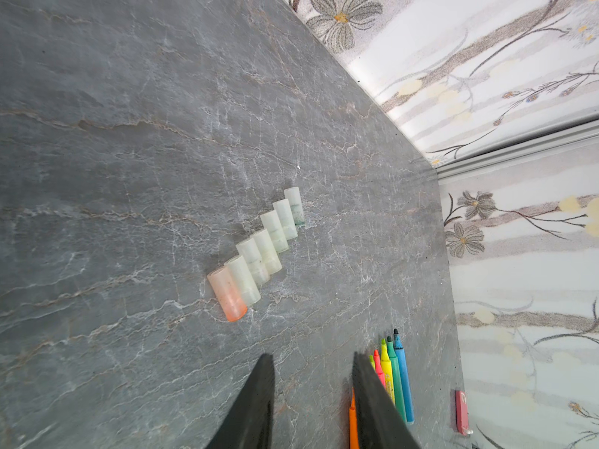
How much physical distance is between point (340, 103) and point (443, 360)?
52.5 cm

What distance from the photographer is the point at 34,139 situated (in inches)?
5.37

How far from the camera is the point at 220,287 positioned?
0.181 m

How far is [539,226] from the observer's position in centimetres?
60.9

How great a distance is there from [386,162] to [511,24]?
0.270m

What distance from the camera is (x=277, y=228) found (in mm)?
227

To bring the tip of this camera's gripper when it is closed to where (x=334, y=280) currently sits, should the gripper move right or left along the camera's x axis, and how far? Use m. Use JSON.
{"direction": "right", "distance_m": 0.037}

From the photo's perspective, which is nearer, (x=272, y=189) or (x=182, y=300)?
(x=182, y=300)

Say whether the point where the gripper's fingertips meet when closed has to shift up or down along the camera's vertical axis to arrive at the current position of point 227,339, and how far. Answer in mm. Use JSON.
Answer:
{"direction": "down", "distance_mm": 30}

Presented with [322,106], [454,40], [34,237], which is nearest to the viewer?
[34,237]

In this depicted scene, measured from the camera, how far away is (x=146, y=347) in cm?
15.6

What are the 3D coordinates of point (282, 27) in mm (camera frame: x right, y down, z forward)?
(-19, -218, 297)

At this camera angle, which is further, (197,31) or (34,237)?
(197,31)

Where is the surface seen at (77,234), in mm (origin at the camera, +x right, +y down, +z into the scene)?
(-118, 5, 142)

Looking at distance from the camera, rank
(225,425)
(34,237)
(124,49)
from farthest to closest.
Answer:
(124,49) → (34,237) → (225,425)

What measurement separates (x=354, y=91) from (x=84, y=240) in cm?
40.0

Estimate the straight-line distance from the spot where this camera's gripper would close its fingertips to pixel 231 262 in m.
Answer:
0.115

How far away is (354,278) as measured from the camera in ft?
1.064

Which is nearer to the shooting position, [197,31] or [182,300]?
[182,300]

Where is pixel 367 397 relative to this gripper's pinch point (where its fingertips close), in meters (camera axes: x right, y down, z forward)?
(0.014, -0.004, -0.024)

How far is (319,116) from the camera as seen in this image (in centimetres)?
32.3

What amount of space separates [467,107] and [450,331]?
0.489 meters

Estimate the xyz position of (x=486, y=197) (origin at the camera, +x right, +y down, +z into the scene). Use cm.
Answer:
(55.1, -7.4, 70.1)

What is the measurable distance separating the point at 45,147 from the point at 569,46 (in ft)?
2.327

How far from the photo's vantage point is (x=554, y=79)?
1.541 feet

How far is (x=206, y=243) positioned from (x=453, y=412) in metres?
0.621

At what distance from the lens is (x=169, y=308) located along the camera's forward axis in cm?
16.8
